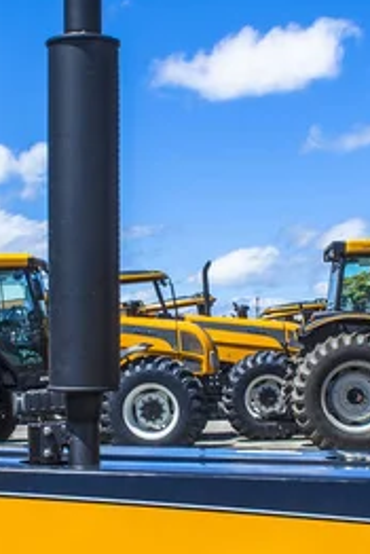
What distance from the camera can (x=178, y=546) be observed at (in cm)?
194

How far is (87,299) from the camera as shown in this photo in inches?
78.6

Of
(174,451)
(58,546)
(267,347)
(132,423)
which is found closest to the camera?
(58,546)

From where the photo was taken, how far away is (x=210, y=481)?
200 centimetres

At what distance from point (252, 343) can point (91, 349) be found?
13175 mm

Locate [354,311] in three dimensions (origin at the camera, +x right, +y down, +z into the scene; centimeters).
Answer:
(183, 38, 1255)

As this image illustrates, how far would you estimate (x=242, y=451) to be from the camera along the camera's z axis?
253cm

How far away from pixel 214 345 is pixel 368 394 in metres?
3.61

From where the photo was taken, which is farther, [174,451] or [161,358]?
[161,358]

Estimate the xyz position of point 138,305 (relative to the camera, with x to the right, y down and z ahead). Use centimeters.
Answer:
(-61, 38, 1528)

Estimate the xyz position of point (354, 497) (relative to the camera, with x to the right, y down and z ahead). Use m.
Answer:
(0.29, 0.38, 1.96)

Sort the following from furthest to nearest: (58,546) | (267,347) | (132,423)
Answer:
1. (267,347)
2. (132,423)
3. (58,546)

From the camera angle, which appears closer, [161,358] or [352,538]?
[352,538]

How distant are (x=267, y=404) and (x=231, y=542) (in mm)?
12042

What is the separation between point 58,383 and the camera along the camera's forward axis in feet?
6.66

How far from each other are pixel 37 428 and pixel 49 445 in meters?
0.04

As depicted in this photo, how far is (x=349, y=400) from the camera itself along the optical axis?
11.5 m

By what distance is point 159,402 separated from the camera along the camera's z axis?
498 inches

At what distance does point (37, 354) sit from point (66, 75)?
11174 mm

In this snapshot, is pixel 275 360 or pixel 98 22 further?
pixel 275 360

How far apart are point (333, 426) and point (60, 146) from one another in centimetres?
959

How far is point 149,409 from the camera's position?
12.7 m

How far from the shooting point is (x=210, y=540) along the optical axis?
1940mm
